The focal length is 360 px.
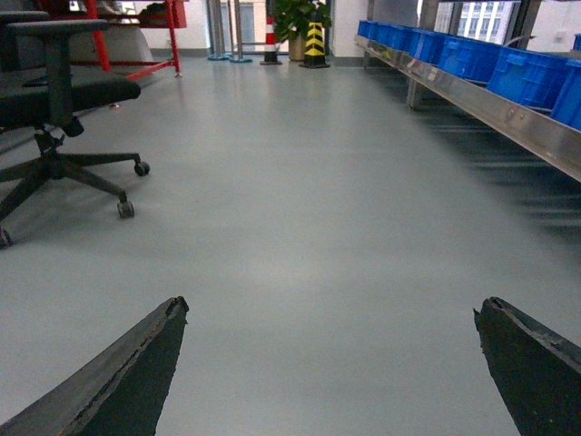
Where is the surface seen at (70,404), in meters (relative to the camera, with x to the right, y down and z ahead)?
(-0.041, 0.032, 0.065)

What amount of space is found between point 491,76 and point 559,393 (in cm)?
177.5

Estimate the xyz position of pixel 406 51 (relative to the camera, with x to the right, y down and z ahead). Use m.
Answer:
(0.726, -1.158, 2.387)

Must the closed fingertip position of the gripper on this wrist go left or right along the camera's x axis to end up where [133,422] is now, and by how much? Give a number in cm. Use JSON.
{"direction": "left", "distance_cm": 4.4}

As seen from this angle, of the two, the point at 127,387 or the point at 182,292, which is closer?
the point at 127,387

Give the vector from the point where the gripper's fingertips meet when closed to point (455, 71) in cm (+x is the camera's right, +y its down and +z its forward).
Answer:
(70.0, -71.5, 150.8)

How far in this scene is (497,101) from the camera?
1.25m

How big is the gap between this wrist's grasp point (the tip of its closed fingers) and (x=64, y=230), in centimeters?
135.2

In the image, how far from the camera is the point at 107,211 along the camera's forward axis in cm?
131.4

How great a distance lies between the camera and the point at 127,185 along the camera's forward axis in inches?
58.88

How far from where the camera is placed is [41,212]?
1314 millimetres

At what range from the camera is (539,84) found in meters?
1.14

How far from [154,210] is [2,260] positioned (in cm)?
46.3

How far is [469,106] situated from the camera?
144.0 centimetres

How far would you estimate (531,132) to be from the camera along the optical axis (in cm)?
107.5

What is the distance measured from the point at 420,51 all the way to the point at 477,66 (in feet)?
1.99

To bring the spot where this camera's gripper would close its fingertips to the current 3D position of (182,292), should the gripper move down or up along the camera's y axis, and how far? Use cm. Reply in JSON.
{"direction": "down", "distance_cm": 15.2}

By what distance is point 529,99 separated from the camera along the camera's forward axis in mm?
1176

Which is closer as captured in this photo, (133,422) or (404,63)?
(133,422)

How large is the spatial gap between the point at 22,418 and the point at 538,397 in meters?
0.10

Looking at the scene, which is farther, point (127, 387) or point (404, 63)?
point (404, 63)

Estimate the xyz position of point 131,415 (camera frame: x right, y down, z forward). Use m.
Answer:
(-0.035, 0.040, 0.077)

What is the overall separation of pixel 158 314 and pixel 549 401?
0.09m

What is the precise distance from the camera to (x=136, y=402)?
0.257 ft

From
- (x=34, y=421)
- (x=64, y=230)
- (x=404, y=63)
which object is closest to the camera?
(x=34, y=421)

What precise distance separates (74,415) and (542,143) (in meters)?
1.25

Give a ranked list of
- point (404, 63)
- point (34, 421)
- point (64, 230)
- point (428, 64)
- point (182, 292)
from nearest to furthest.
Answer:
point (34, 421) < point (182, 292) < point (64, 230) < point (428, 64) < point (404, 63)
